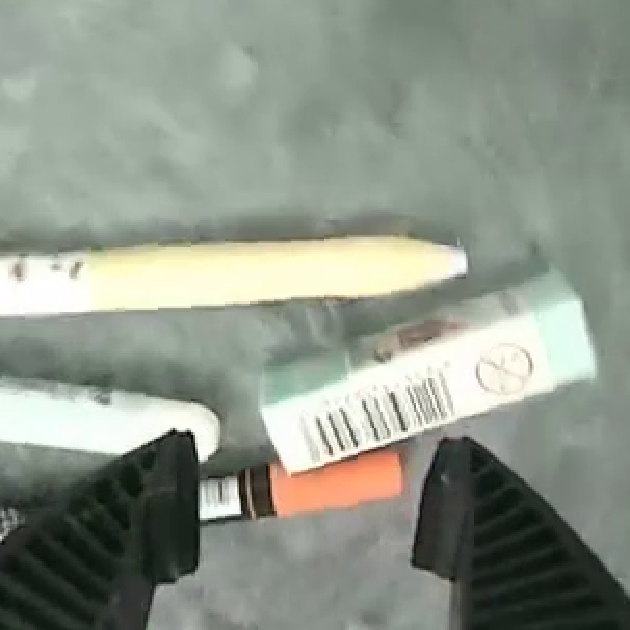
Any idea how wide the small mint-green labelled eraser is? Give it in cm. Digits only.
2.0
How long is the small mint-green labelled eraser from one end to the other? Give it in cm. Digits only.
6.1
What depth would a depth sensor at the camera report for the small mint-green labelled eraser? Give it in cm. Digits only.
17.0
